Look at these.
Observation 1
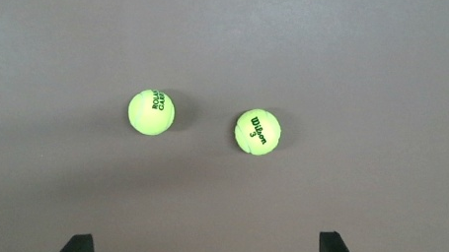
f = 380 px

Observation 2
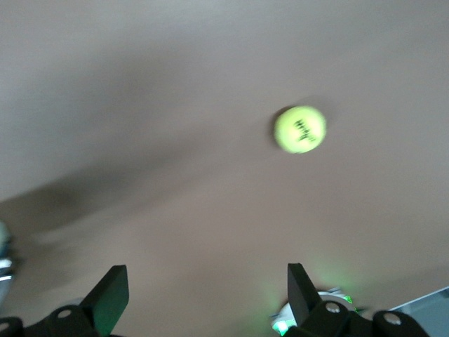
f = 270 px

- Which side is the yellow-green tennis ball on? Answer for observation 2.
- right
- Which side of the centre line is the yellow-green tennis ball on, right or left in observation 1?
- left
